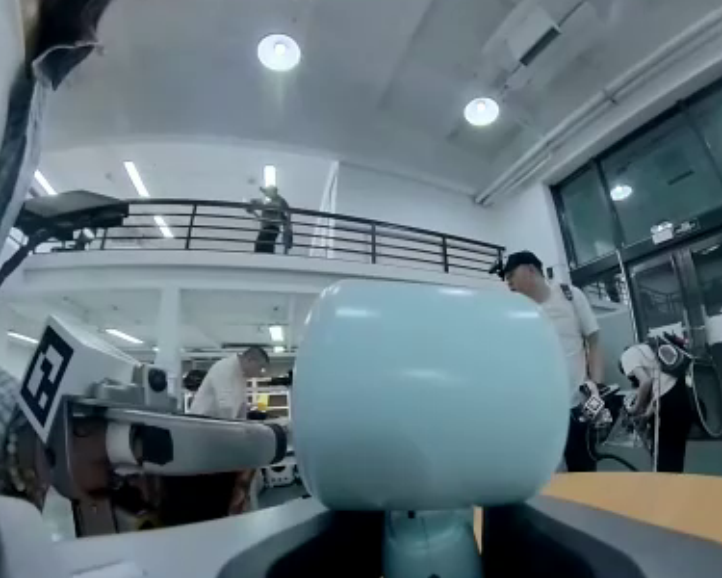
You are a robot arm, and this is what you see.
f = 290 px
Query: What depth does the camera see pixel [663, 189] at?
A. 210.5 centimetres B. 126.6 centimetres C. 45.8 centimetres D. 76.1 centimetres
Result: A.
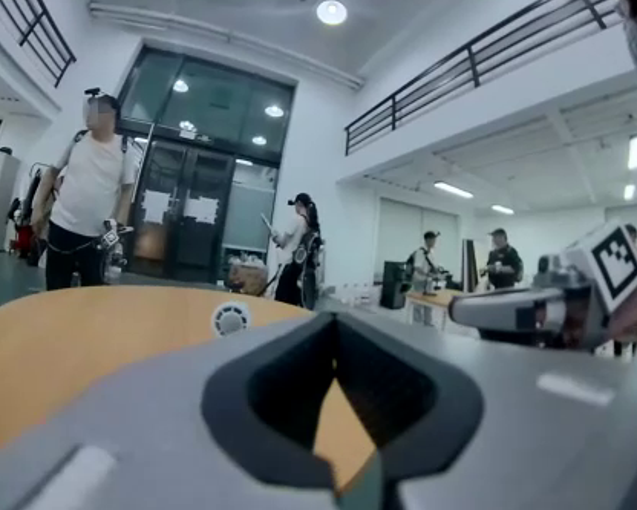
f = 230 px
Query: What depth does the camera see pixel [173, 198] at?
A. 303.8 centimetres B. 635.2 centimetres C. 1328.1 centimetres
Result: A.
